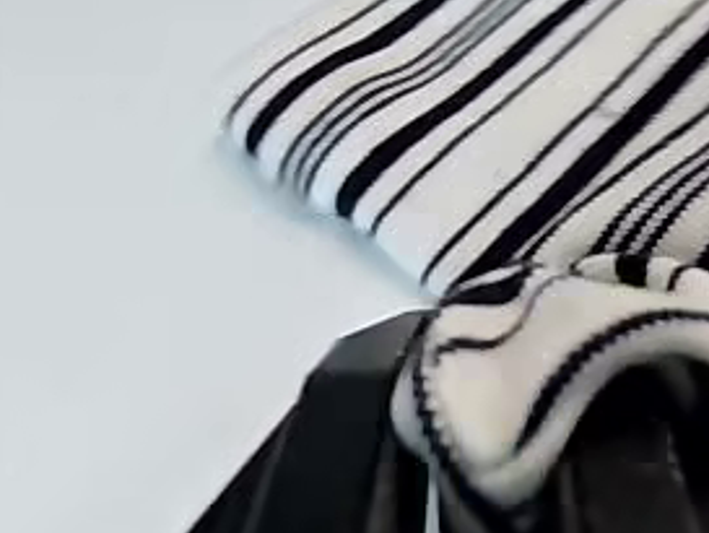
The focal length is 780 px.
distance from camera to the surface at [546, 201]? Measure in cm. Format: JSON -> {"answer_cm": 11.1}
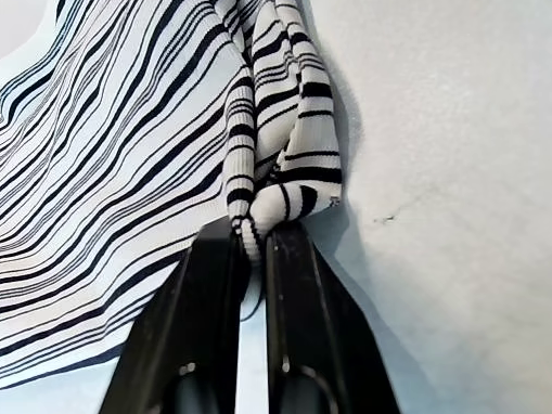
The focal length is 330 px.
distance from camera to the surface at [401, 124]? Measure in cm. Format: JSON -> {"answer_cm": 8.9}
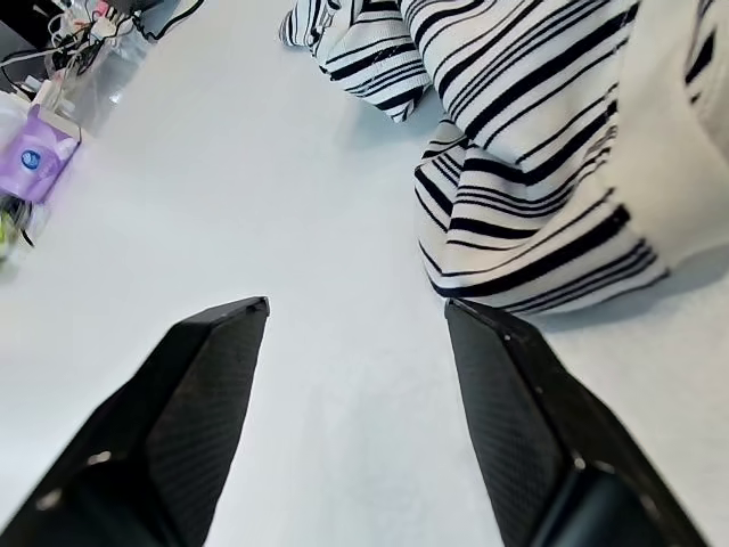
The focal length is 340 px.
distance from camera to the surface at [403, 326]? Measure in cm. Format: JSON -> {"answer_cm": 12.7}
